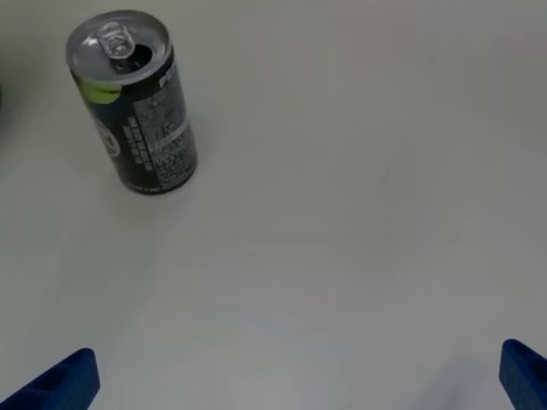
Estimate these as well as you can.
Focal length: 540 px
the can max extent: 11.2 cm
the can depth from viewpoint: 26.8 cm
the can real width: 4.9 cm
